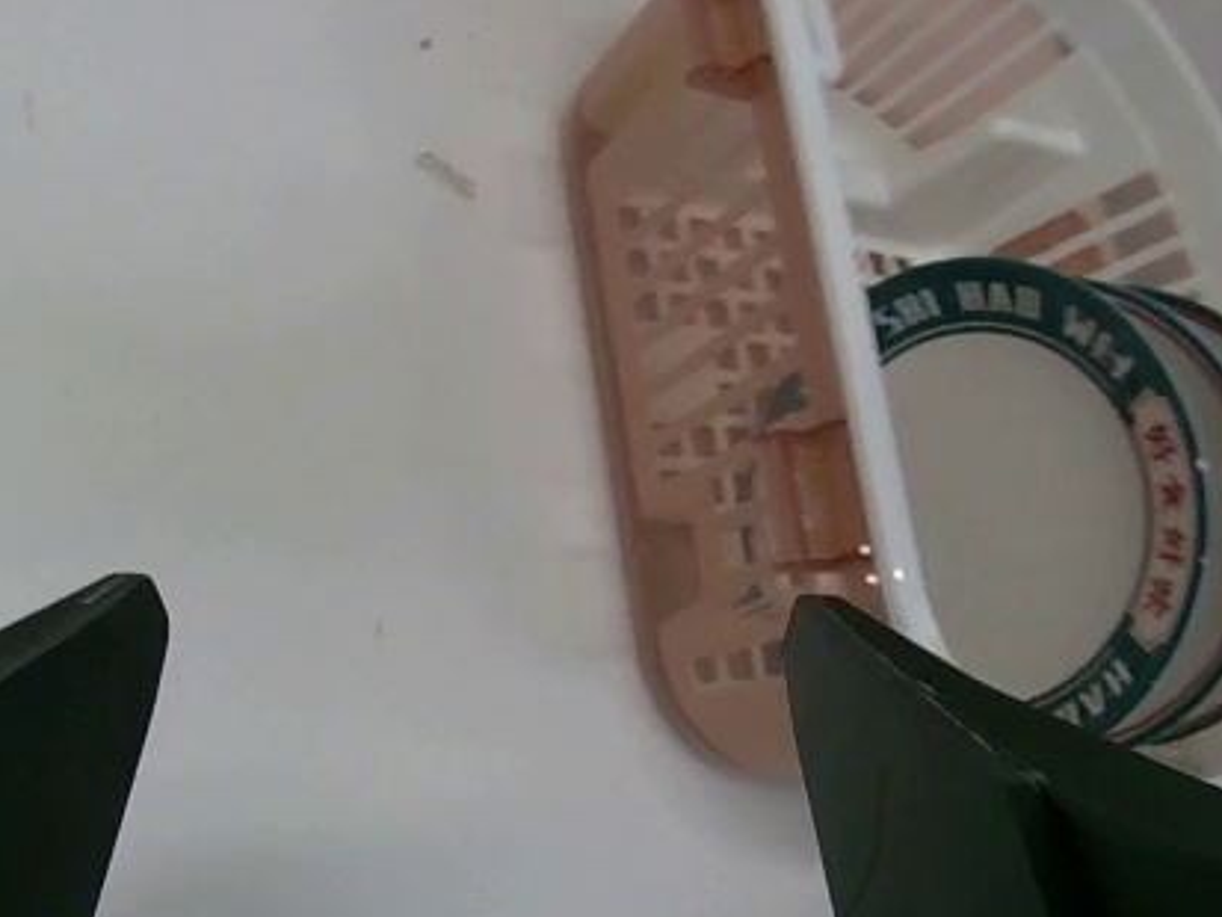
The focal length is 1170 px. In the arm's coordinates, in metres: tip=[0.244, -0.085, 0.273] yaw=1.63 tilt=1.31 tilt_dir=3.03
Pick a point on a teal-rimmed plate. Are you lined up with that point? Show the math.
Teal-rimmed plate: at (1019, 320)
Where the gripper would land if it went straight down: (42, 790)
Gap right in the image ≈ 0.285 m
Gap up in the image ≈ 0.174 m
Image right, in the arm's axes = (cos(yaw), sin(yaw)) = (cos(1.63), sin(1.63)) = (-0.059, 0.998)
Image up, in the arm's axes = (-sin(yaw), cos(yaw)) = (-0.998, -0.059)
Move = gap right × image right + gap up × image up = 0.285 × (-0.059, 0.998) + 0.174 × (-0.998, -0.059) = (-0.190, 0.274) m
Target = tip + move = (0.244, -0.085) + (-0.190, 0.274) = (0.054, 0.189) m
Distance to move = √((-0.190)² + 0.274²) = 0.333 m
Lined up (within 0.02 m)? 0.333 ≥ 0.02, so no
